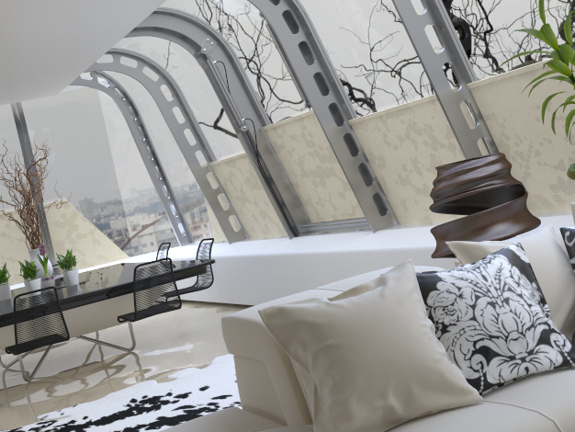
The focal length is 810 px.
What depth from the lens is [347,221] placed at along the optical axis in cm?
781

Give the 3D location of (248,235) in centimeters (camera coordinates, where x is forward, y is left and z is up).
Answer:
(999, 48, -24)

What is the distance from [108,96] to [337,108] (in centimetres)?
437

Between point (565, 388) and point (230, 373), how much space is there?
12.2 ft

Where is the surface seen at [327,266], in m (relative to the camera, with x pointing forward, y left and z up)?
(7.52, -0.37, -0.46)

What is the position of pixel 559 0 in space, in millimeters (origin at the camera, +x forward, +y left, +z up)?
(4908, -1633, 1294)

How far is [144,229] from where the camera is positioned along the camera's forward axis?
37.9 feet

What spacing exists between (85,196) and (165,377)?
5.20m

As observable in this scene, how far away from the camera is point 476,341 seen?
2.88 m

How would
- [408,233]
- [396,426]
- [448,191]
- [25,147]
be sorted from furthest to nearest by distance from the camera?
[25,147] → [408,233] → [448,191] → [396,426]

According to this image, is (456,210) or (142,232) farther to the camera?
(142,232)

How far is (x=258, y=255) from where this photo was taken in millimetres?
8718

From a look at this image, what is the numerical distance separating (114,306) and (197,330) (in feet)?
4.13

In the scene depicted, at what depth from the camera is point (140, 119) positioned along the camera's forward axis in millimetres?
11024

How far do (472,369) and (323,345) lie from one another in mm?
539

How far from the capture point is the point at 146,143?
11155 millimetres

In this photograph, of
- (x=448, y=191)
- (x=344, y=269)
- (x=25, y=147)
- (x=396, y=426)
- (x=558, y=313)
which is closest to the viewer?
(x=396, y=426)

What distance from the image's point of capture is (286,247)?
329 inches

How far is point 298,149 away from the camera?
8.03 metres

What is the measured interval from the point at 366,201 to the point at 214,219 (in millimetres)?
3760

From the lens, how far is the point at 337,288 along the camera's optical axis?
3521 mm

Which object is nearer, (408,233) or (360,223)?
(408,233)

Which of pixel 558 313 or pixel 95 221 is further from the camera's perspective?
pixel 95 221
